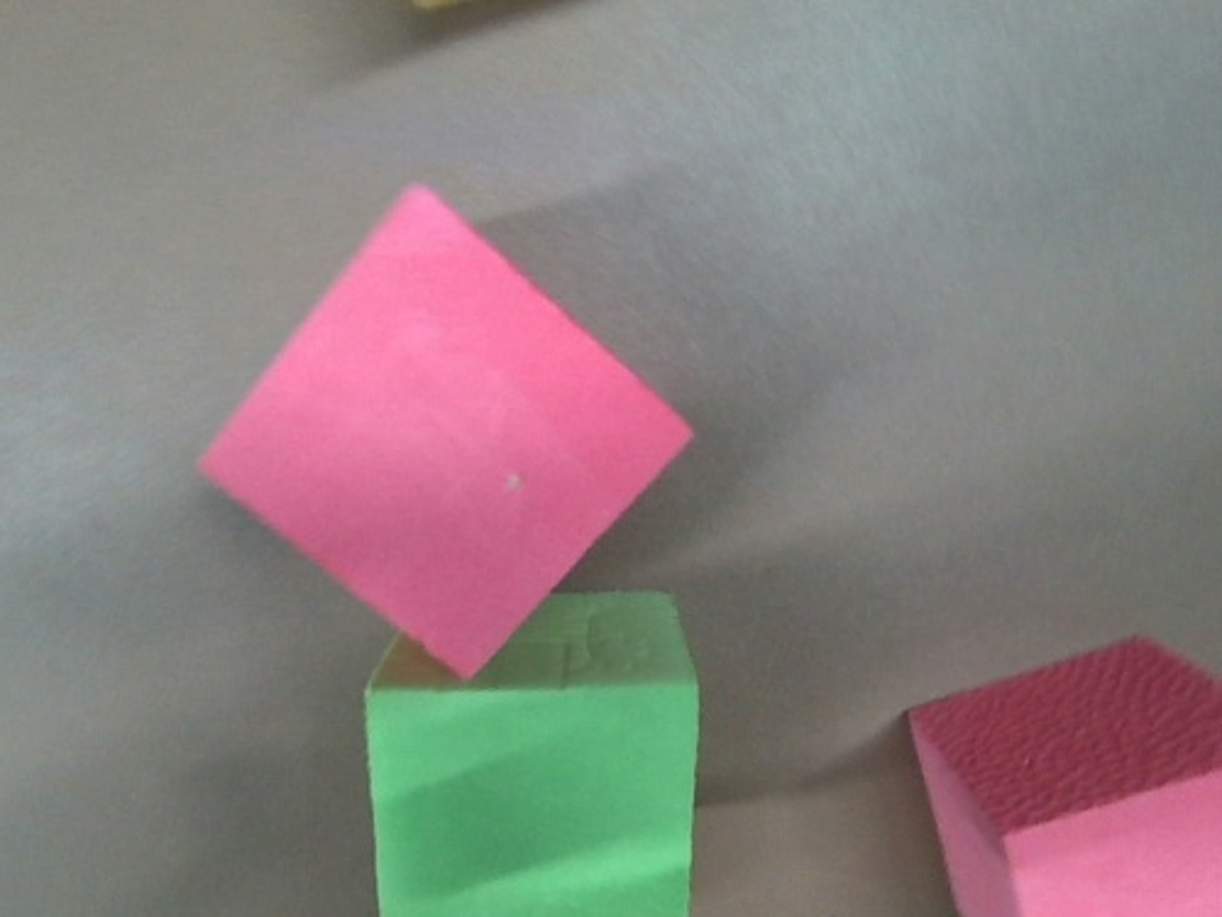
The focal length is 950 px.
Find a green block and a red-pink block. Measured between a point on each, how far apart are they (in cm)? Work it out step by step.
Green block: at (536, 781), depth ≈ 17.1 cm
Red-pink block: at (1140, 820), depth ≈ 17.3 cm
Offset in the image plane ≈ 11.2 cm
Depth offset = 17.3 − 17.1 = 0.2 cm
Straight-line distance = √(offset in the image plane² + depth offset²) = √(11.2² + 0.2²) = 11.2 cm
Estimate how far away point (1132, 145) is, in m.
0.19
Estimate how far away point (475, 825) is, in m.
0.17
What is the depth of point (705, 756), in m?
0.23
